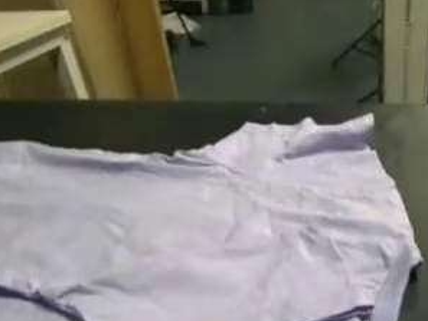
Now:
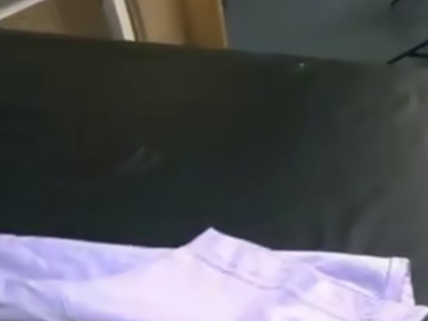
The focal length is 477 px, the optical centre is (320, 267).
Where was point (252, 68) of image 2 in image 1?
[217, 114]
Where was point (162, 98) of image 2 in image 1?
[133, 145]
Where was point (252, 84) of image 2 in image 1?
[219, 127]
